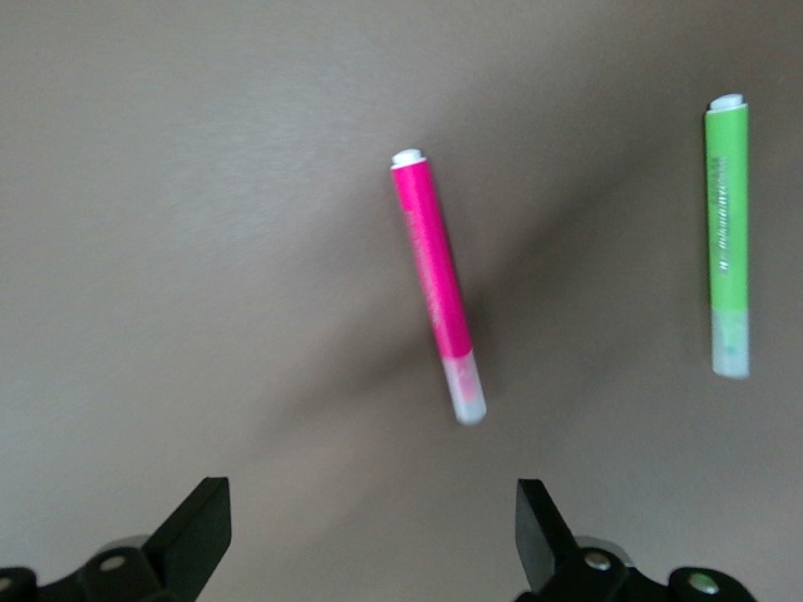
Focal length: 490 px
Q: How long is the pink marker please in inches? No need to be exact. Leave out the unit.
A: 6
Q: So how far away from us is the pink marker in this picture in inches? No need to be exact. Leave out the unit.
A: 8
